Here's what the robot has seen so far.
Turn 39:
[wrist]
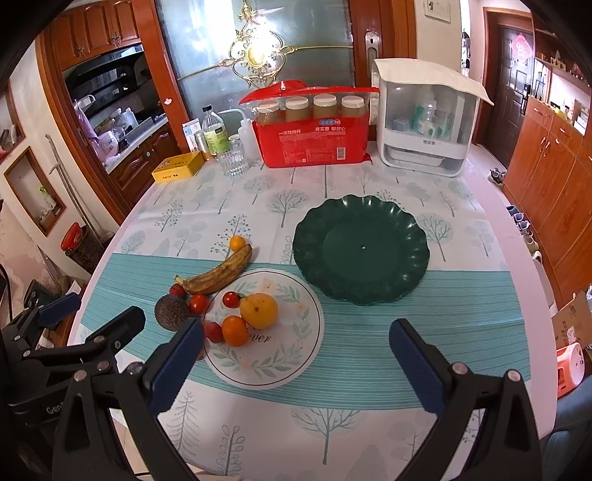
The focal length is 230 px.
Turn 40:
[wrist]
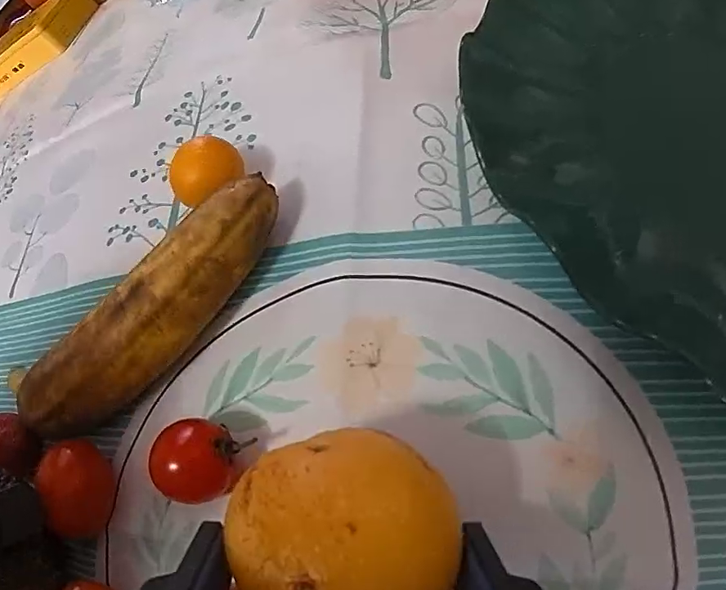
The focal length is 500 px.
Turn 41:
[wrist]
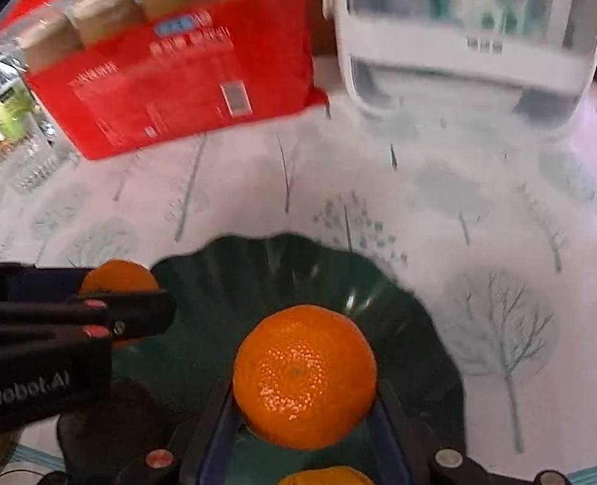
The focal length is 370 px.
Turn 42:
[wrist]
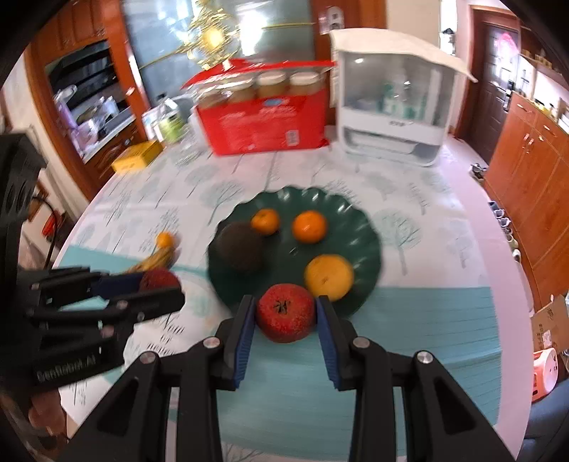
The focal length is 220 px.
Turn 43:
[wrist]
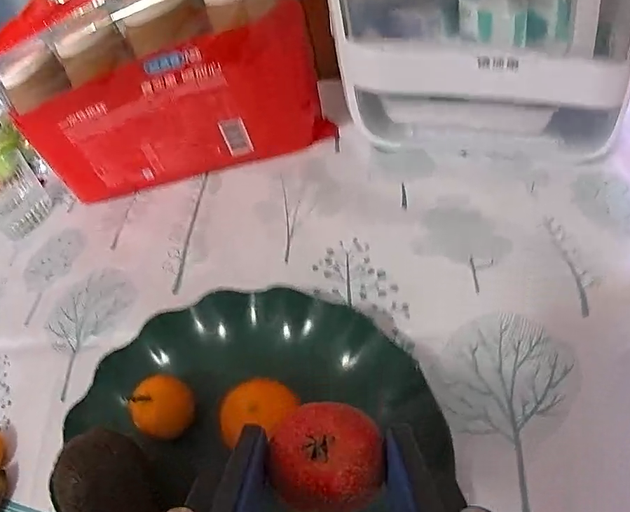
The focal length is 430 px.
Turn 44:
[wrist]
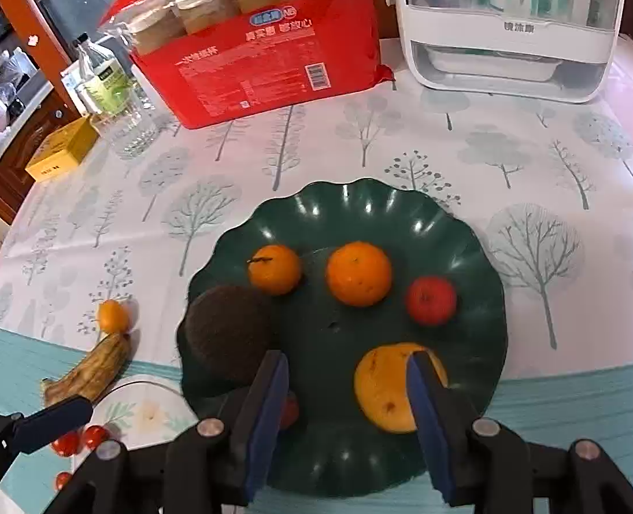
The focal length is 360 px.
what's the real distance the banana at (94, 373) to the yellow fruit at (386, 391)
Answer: ~25.9 cm
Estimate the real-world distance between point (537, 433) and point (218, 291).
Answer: ~23.9 cm
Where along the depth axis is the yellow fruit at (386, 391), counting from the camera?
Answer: ~17.8 cm
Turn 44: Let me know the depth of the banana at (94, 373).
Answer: ~26.4 cm
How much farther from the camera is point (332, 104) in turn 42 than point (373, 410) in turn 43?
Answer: 25.4 cm
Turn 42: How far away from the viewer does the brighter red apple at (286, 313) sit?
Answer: ~10.7 cm
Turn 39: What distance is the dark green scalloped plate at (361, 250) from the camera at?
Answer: ~38.7 cm
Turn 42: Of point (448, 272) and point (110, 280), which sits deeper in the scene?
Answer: point (448, 272)
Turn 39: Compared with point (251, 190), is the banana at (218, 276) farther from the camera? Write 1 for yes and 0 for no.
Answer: 0
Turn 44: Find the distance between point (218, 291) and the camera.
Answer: ~23.3 cm
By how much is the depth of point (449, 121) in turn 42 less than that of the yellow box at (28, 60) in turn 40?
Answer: 11.9 cm
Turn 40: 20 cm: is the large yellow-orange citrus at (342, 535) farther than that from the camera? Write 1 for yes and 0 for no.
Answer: 0
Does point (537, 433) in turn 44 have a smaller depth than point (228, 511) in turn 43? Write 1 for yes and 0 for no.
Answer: 0
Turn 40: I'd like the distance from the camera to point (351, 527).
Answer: ~8.6 cm
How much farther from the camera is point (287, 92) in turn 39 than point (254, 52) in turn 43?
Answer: 11.0 cm
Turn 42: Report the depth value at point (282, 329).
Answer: ~10.5 cm
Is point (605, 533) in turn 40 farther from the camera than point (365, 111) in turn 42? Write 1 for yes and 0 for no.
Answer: 0
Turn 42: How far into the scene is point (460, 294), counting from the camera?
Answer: ~23.8 cm
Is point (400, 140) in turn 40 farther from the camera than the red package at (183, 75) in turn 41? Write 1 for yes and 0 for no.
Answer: 0
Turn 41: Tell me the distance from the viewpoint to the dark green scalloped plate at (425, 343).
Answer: ~18.3 cm
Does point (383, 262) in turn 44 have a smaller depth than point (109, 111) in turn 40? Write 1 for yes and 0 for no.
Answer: 1
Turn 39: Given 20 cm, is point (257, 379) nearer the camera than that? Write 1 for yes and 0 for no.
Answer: 0
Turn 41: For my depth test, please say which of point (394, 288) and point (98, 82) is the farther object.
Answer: point (98, 82)
